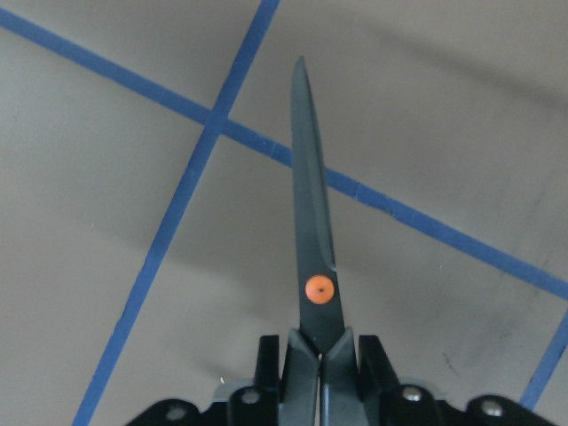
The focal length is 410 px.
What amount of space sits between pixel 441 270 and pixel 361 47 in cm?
13.8

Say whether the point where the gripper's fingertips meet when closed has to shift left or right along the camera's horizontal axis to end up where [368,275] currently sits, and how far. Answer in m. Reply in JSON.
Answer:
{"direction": "right", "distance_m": 0.036}

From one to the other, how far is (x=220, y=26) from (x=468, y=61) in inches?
5.65

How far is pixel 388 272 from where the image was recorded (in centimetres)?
24.4

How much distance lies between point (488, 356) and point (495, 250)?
0.064m

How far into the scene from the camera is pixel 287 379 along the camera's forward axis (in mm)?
136

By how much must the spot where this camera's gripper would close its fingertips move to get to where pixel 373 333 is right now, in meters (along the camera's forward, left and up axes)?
(0.087, -0.039, -0.014)

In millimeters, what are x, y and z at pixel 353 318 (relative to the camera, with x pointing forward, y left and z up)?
(247, -39, -64)

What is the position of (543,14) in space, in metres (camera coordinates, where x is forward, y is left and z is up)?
(0.230, -0.144, 0.112)

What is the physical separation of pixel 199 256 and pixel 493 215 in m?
0.176

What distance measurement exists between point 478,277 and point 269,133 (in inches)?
5.90

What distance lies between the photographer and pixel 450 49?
23.4cm

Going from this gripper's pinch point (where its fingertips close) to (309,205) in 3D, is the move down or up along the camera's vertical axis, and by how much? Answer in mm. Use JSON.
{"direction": "up", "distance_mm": 61}

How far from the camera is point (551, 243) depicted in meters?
0.240

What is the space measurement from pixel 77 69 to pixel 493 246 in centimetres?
26.6

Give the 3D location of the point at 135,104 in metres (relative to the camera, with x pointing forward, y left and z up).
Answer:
(0.242, 0.090, 0.064)

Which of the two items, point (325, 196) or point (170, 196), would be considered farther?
point (170, 196)

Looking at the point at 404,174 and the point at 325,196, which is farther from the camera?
the point at 404,174

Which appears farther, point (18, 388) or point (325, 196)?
point (18, 388)

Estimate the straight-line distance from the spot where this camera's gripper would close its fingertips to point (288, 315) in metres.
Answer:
0.088

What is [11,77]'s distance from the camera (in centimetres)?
24.3

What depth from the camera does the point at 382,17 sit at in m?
0.234

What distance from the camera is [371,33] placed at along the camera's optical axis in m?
0.234

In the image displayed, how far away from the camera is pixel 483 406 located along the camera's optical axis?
0.347 ft

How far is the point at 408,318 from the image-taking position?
24.5 centimetres
